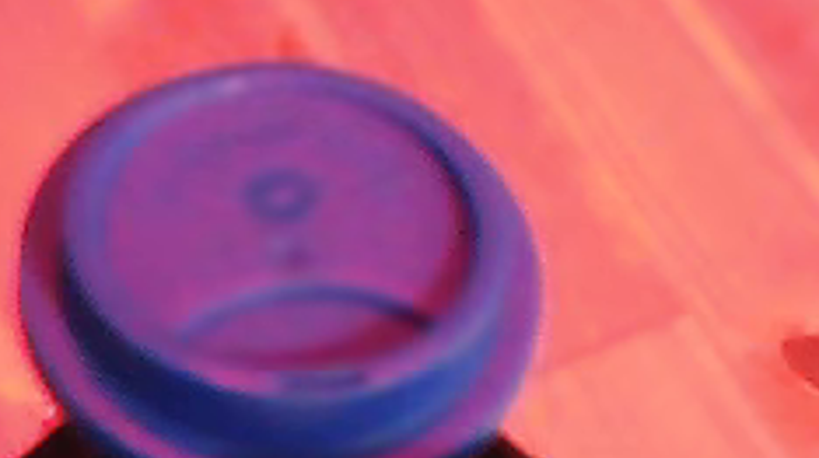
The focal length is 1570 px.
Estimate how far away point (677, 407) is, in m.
0.332
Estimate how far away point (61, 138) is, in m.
0.353
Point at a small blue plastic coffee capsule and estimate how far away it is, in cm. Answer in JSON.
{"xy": [278, 281], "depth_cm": 10.2}
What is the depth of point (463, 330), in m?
0.099
